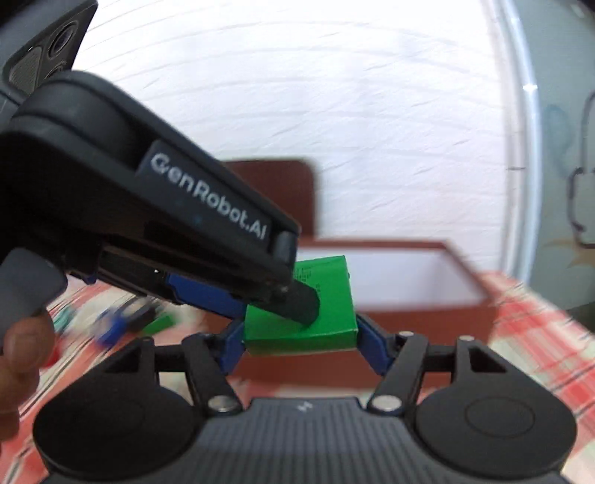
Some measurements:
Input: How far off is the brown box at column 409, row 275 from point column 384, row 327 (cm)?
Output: About 18.3cm.
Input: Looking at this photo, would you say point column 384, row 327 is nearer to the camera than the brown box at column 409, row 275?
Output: Yes.
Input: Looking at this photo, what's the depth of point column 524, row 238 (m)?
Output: About 0.519m.
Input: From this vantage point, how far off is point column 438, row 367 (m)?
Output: About 0.083m.
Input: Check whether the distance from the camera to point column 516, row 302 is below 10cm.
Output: No.
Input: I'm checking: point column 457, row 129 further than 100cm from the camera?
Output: No.
